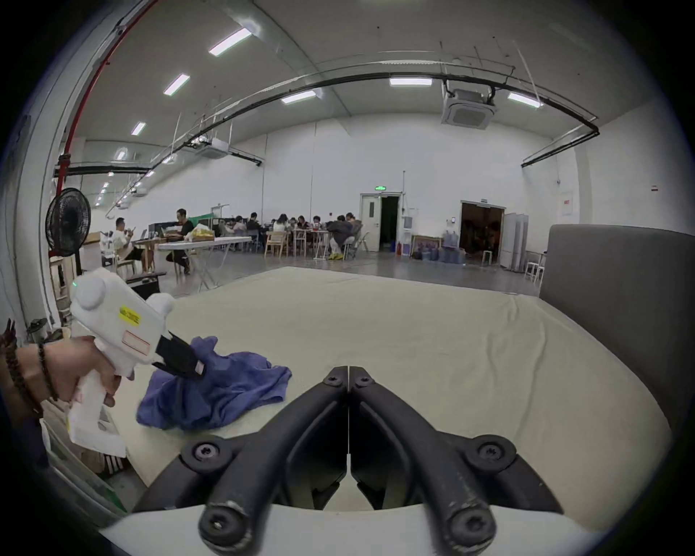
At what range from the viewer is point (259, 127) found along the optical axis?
21.840 feet

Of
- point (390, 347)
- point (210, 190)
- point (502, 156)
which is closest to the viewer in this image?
point (390, 347)

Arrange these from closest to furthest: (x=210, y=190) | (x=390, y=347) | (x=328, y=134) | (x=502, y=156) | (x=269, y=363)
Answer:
(x=269, y=363), (x=390, y=347), (x=502, y=156), (x=328, y=134), (x=210, y=190)

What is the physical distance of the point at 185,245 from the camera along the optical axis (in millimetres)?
963

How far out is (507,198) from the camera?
17.327ft

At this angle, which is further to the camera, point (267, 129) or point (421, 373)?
point (267, 129)

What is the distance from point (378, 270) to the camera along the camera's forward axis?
4.314 meters

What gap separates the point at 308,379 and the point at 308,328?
0.252 metres

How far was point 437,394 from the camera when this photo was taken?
36.5 cm

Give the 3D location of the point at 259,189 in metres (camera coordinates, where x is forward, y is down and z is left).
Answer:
(7.924, -3.884, 3.825)

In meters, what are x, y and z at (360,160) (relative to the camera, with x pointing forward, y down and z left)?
(6.565, -4.209, -0.462)

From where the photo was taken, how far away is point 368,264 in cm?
491.8

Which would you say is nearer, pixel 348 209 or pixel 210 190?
pixel 348 209

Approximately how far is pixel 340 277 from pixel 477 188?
6.800 meters

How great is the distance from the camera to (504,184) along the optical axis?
5195mm

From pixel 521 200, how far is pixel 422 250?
4215mm

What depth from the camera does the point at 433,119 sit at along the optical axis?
212.44 inches

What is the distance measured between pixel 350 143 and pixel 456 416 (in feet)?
26.555

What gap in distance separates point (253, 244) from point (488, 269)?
7.233 meters

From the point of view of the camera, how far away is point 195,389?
25.1cm

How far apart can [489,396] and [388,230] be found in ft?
23.457

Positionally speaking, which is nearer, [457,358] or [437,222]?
[457,358]

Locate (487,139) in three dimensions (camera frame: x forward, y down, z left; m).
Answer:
(4.974, -4.803, -4.851)
